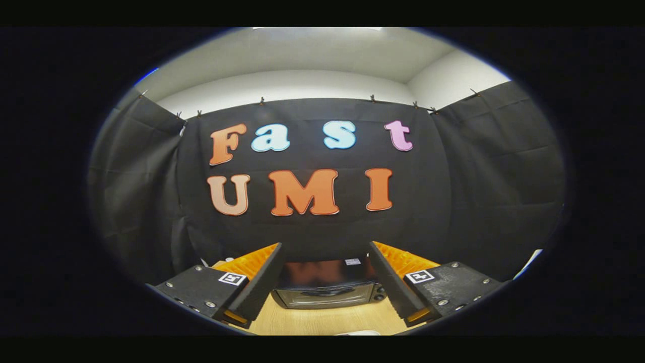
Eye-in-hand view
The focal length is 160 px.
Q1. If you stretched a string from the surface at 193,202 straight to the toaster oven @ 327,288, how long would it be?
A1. approx. 1048 millimetres

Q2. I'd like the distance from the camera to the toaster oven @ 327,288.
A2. approx. 412 millimetres

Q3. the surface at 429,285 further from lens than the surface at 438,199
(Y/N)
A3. N

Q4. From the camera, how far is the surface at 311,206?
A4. approx. 947 millimetres

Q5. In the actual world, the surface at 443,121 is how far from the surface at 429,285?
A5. approx. 1523 millimetres

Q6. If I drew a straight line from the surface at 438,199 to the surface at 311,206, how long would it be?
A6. approx. 906 millimetres

